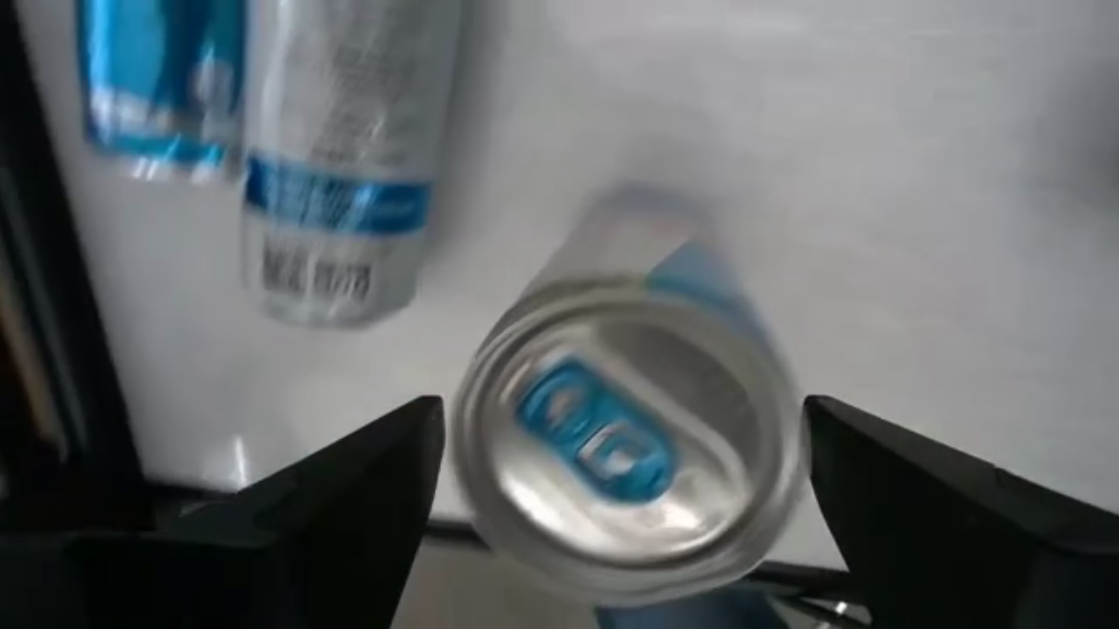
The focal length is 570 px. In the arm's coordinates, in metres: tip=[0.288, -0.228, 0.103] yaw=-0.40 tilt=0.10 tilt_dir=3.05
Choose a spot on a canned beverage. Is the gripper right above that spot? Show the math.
Canned beverage: at (161, 49)
Where the gripper would land: (617, 418)
Offset right in the picture ≈ -0.128 m
Offset up in the picture ≈ 0.071 m
Picture right, in the arm's axes = (cos(yaw), sin(yaw)) = (cos(-0.40), sin(-0.40)) = (0.921, -0.389)
Picture up, in the arm's axes = (-sin(yaw), cos(yaw)) = (0.389, 0.921)
Move = offset right × picture right + offset up × picture up = -0.128 × (0.921, -0.389) + 0.071 × (0.389, 0.921) = (-0.090, 0.115) m
New position = tip + move = (0.288, -0.228) + (-0.090, 0.115) = (0.198, -0.113) m
Length of the move = √((-0.090)² + 0.115²) = 0.146 m
Lined up (within 0.02 m)? 0.146 ≥ 0.02, so no
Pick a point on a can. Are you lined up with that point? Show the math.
Can: at (352, 67)
Where the gripper would land: (617, 418)
Offset right in the picture ≈ -0.072 m
Offset up in the picture ≈ 0.066 m
Picture right, in the arm's axes = (cos(yaw), sin(yaw)) = (cos(-0.40), sin(-0.40)) = (0.921, -0.389)
Picture up, in the arm's axes = (-sin(yaw), cos(yaw)) = (0.389, 0.921)
Move = offset right × picture right + offset up × picture up = -0.072 × (0.921, -0.389) + 0.066 × (0.389, 0.921) = (-0.041, 0.089) m
New position = tip + move = (0.288, -0.228) + (-0.041, 0.089) = (0.247, -0.139) m
Length of the move = √((-0.041)² + 0.089²) = 0.098 m
Lined up (within 0.02 m)? 0.098 ≥ 0.02, so no
